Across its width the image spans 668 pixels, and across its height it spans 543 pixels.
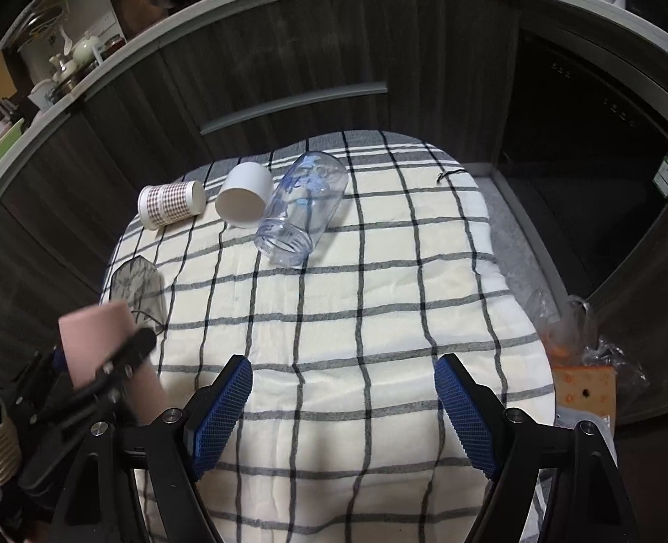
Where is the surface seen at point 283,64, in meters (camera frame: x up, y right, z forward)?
(0.571, -0.142, 0.613)

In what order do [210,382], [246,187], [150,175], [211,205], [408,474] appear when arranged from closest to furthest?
[408,474] → [210,382] → [246,187] → [211,205] → [150,175]

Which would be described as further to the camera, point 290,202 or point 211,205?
point 211,205

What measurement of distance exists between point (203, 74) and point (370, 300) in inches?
31.14

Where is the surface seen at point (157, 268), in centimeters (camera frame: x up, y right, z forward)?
(0.7, -25.3, 34.7)

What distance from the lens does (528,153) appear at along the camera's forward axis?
654 mm

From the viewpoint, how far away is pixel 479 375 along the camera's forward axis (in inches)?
8.03

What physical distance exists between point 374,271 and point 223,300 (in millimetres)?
168

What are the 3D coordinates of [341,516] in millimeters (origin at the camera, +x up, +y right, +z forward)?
(-193, 4, 160)

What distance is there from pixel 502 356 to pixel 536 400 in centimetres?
5.5

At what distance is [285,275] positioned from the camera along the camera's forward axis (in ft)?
0.982

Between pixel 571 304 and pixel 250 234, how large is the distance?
0.682m

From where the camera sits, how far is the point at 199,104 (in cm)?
67.2

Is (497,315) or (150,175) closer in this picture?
(497,315)

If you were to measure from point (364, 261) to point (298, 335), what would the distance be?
101 millimetres

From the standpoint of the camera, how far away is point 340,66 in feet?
2.074

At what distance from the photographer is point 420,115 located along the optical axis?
30.19 inches

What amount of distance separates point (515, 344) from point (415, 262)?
0.426 ft

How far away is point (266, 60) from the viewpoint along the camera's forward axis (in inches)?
23.36

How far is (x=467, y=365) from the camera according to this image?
211 mm

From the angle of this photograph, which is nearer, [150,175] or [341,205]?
[341,205]

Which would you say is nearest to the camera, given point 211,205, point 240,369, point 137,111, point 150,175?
point 240,369

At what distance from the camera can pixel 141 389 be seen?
0.139 metres
